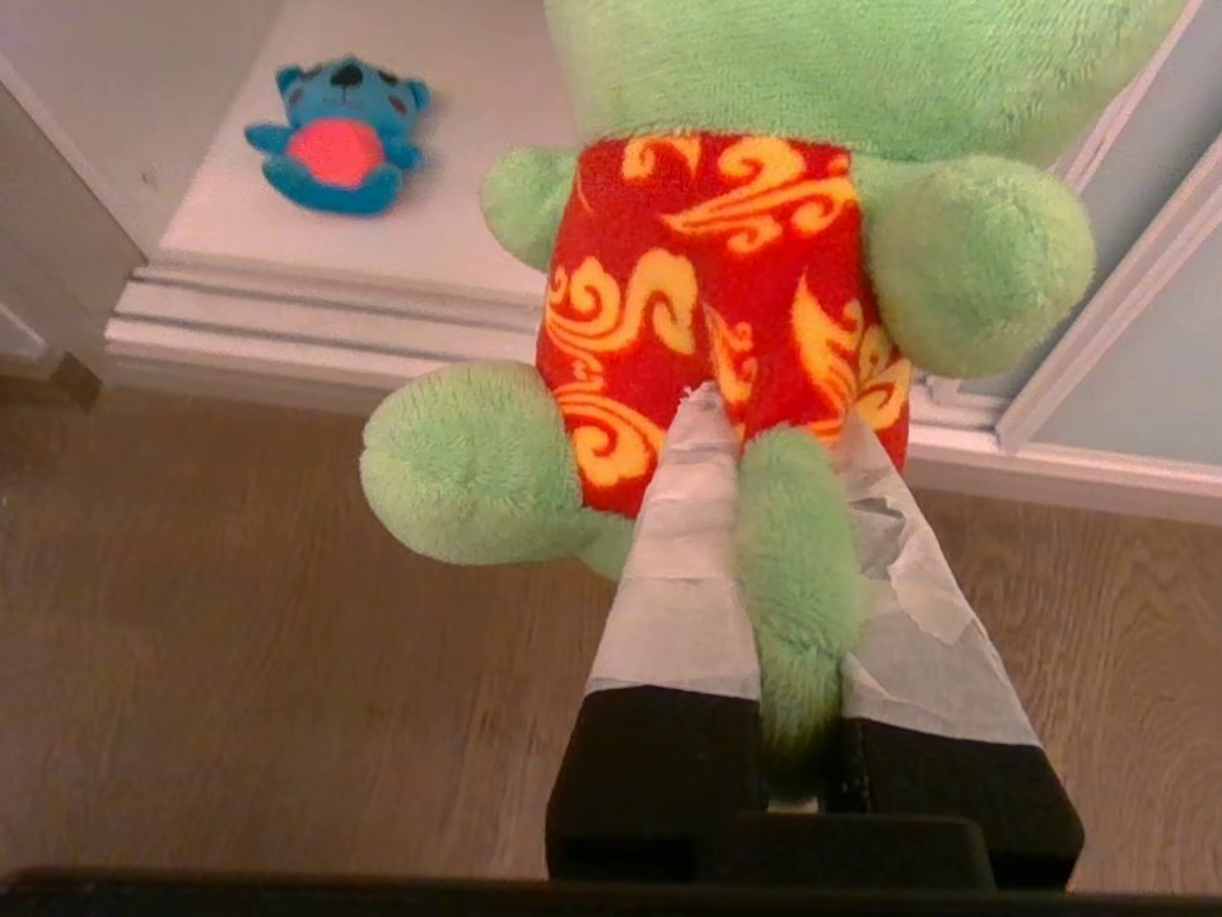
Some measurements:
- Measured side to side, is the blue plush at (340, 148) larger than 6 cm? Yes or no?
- Yes.
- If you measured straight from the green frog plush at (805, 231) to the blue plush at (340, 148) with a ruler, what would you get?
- 74.7 cm.
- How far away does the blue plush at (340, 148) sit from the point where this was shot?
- 74.5 cm.
